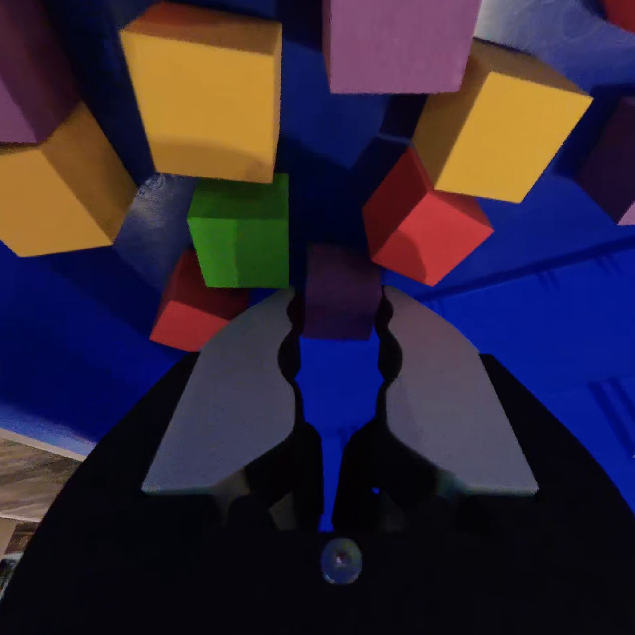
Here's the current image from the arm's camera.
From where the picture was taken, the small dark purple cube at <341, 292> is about 11.4 centimeters away.
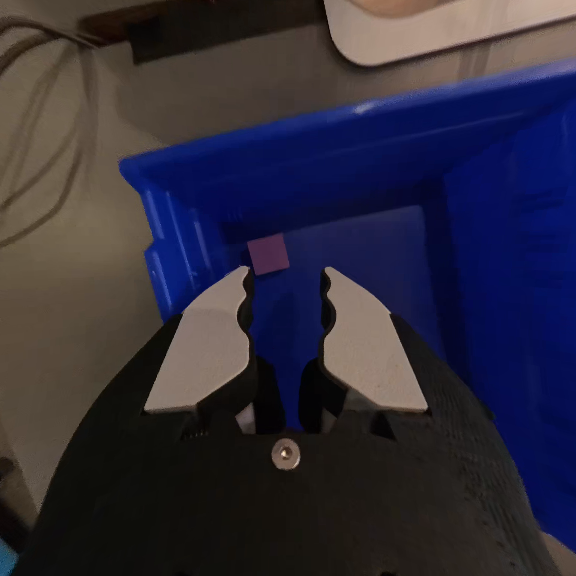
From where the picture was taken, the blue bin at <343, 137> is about 10.7 centimeters away.
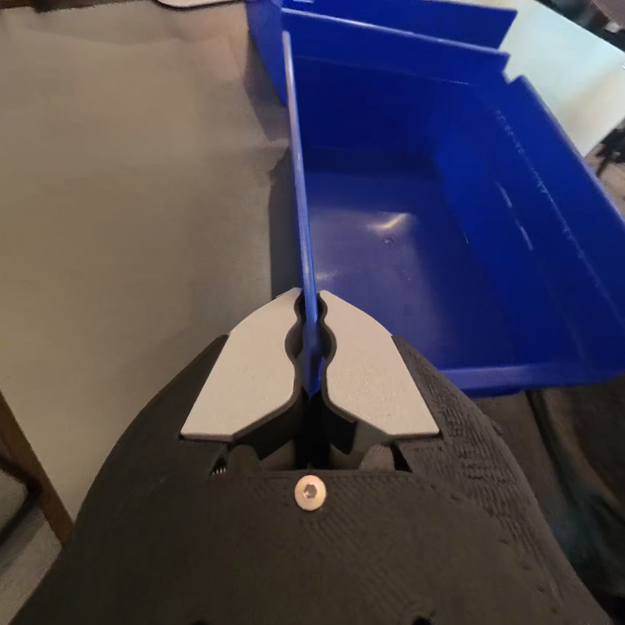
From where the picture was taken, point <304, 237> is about 13.0 centimeters away.
